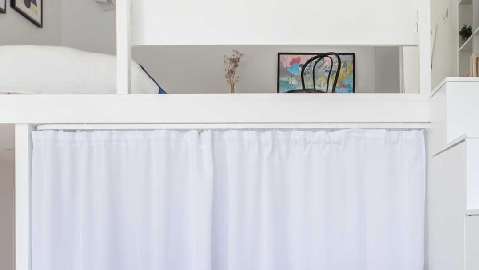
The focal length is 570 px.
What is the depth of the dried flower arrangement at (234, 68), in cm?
346.3
